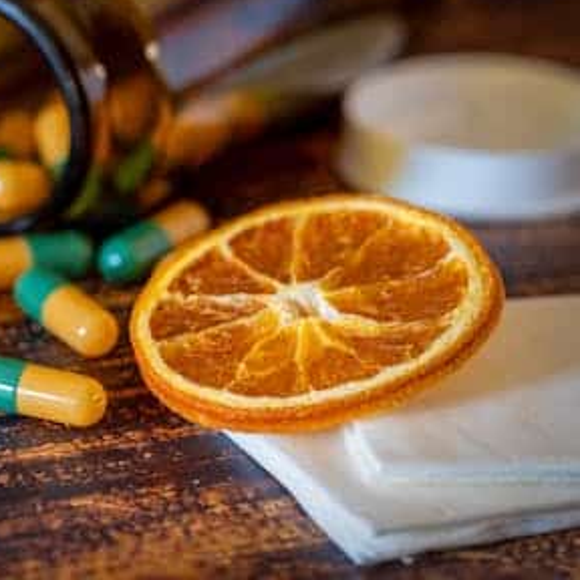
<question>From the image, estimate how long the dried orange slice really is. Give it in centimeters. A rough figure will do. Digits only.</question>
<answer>5</answer>
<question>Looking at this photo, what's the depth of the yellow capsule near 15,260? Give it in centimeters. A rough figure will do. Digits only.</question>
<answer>30</answer>
